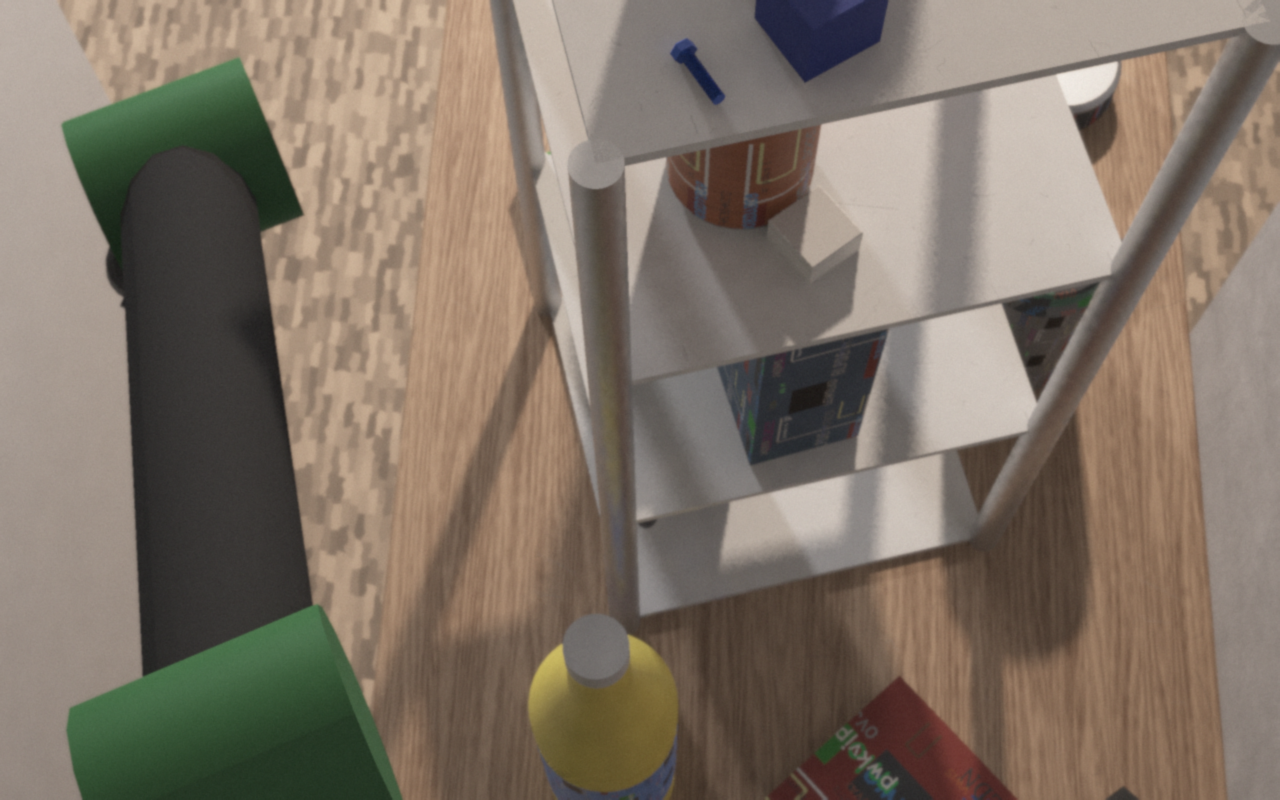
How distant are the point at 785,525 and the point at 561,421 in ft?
0.532

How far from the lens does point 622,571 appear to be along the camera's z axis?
0.958 meters

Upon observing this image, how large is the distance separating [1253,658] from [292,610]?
47.70 inches

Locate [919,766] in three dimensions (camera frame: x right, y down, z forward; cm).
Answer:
(16.6, 21.8, 103.3)

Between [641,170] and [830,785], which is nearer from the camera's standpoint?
[641,170]

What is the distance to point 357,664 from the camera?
74.17 inches

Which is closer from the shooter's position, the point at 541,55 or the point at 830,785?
the point at 541,55

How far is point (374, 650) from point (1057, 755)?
99.8 cm

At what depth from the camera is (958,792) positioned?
3.370 ft

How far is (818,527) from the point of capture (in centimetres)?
110.5

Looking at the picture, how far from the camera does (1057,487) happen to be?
1.119m

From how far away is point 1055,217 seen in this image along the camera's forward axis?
0.770 m

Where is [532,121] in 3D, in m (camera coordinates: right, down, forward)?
(-0.058, -0.152, 0.945)

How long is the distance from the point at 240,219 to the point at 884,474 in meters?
0.531

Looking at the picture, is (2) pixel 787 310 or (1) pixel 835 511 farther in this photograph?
(1) pixel 835 511

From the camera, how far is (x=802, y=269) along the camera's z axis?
75.4 cm

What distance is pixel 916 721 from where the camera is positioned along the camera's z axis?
1.043 meters
